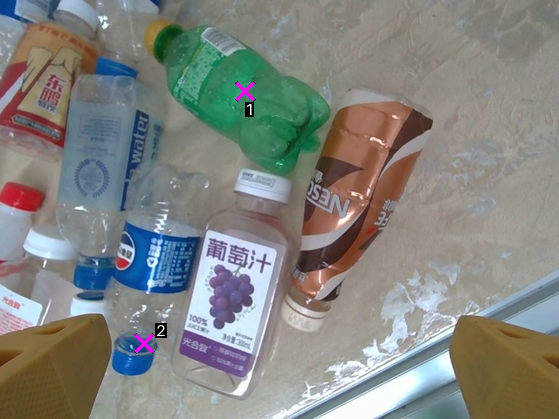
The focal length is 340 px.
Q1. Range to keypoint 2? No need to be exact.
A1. 10in

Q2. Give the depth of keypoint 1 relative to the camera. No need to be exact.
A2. 8in

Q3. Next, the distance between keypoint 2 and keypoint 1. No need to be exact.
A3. 8in

